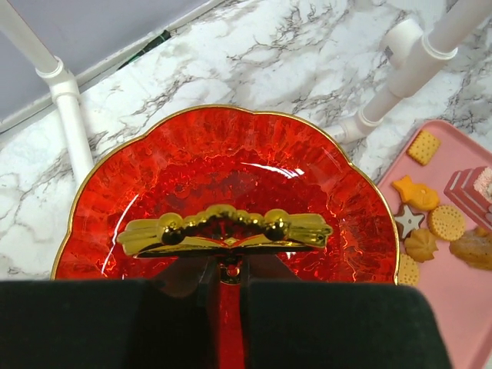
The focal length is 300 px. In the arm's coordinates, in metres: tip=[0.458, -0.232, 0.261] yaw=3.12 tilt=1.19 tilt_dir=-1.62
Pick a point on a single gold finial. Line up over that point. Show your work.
Single gold finial: pixel (227, 231)
Going straight down, the gripper lands at: (230, 262)
Offset right in the picture ≈ -0.004 m
Offset up in the picture ≈ -0.011 m (as if seen from straight overhead; perspective puts the point's pixel above the landing spot)
Picture right, in the arm's axes = (cos(yaw), sin(yaw)) = (cos(3.12), sin(3.12)) = (-1.000, 0.022)
Picture up, in the arm's axes = (-sin(yaw), cos(yaw)) = (-0.022, -1.000)
Move = offset right × picture right + offset up × picture up = -0.004 × (-1.000, 0.022) + (-0.011) × (-0.022, -1.000) = (0.004, 0.011) m
Goal = tip + move = (0.458, -0.232) + (0.004, 0.011) = (0.462, -0.221) m
Length of the move = √(0.004² + 0.011²) = 0.012 m
Already lined up (within 0.02 m)? 0.012 < 0.02, so yes
